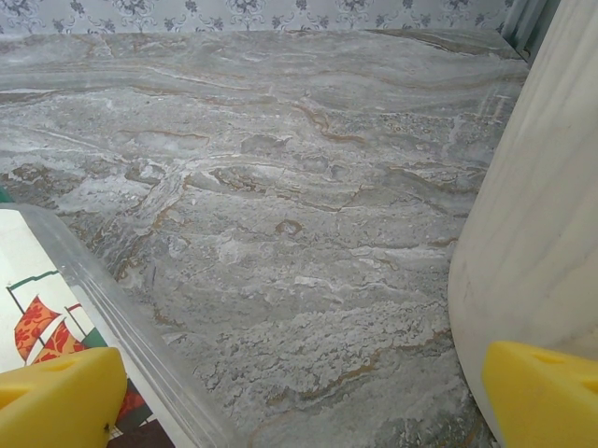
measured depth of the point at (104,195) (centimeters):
22.4
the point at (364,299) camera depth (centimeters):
18.1
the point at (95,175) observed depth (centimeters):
23.5
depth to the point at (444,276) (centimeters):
19.0
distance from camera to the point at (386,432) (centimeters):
14.4
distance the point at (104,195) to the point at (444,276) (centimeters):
20.4
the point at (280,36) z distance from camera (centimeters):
36.7
